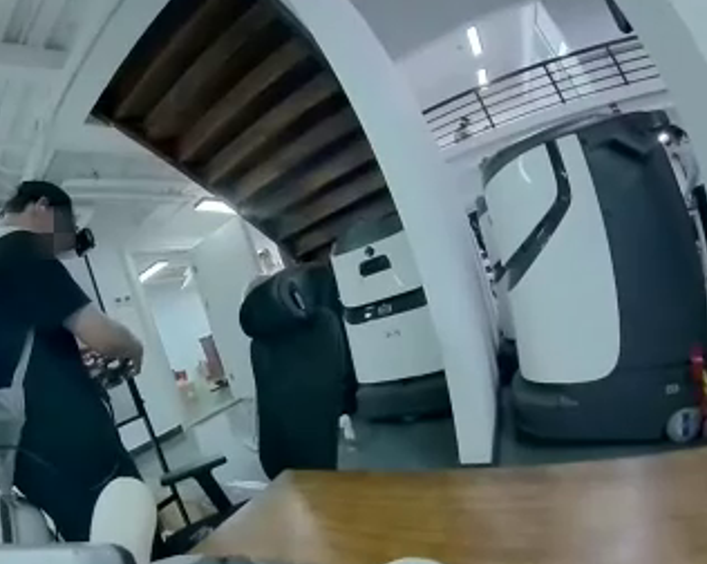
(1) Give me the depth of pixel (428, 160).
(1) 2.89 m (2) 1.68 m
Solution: 2
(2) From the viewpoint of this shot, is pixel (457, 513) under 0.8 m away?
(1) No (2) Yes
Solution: 2
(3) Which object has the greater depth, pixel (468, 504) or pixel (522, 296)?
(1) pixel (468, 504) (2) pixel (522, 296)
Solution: 2
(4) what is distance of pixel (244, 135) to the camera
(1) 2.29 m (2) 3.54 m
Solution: 1
